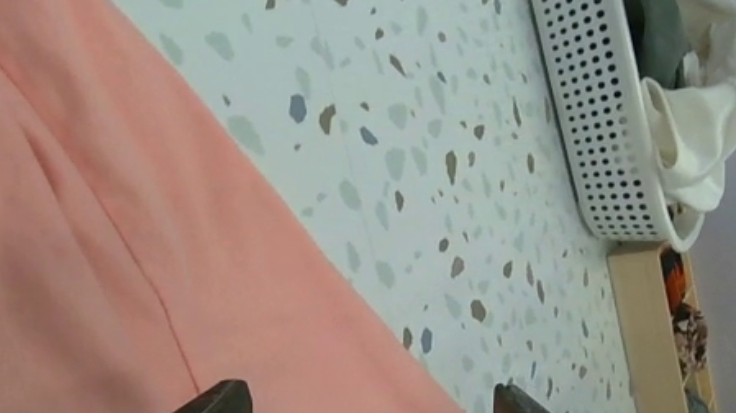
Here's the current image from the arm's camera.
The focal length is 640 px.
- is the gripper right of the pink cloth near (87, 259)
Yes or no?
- yes
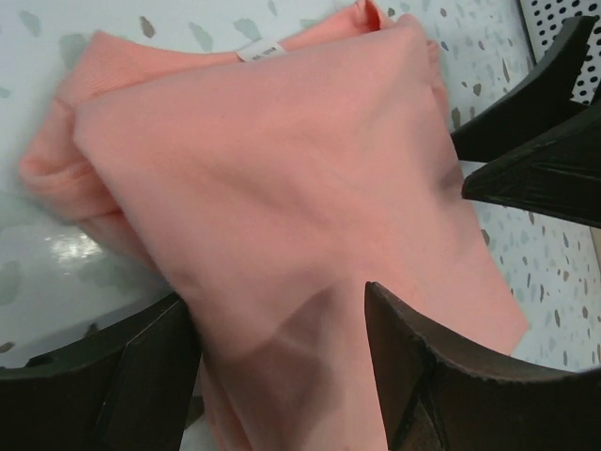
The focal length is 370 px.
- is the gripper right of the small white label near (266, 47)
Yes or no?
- yes
